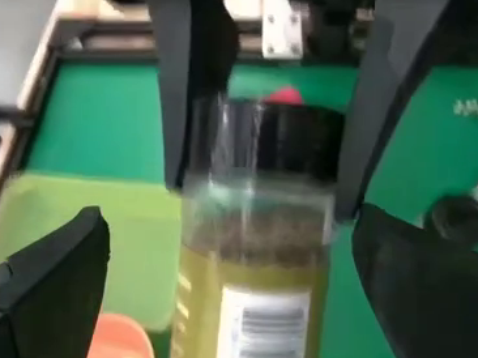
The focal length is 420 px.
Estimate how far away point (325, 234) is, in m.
0.108
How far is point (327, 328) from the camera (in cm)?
38.2
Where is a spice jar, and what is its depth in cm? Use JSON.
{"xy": [257, 199], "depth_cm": 10.3}
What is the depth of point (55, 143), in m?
0.518
